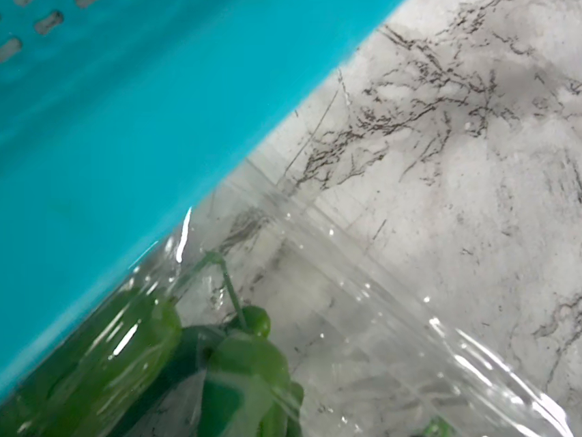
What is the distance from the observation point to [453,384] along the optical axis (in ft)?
0.683

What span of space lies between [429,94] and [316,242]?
0.085m

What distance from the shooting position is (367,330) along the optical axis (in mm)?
182

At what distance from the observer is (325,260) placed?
0.171 m

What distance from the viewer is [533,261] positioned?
24.5cm

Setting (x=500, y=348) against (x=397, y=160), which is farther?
(x=500, y=348)

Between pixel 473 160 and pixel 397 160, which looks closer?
pixel 397 160

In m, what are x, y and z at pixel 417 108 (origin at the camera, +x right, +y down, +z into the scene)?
(0.051, -0.044, 0.202)

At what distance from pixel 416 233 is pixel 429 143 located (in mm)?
37

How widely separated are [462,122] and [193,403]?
0.553 ft

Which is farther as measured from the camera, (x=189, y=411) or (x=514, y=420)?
(x=514, y=420)

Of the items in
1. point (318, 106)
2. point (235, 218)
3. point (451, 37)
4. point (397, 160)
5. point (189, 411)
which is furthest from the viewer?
point (451, 37)

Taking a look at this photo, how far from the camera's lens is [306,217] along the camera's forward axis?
0.166 m

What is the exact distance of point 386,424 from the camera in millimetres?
186

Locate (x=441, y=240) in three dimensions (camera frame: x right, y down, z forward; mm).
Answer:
(60, 8, 205)

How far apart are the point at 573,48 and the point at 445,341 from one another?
177 millimetres

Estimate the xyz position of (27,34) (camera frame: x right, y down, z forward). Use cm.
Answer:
(-7.2, -4.7, 11.3)

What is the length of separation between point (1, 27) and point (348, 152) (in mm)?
122

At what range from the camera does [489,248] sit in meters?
0.224

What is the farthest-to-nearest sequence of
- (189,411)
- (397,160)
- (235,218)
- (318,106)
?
(397,160)
(318,106)
(235,218)
(189,411)

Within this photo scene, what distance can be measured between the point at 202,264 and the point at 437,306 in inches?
4.21

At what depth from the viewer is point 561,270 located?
0.847 feet

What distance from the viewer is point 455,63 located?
219 millimetres
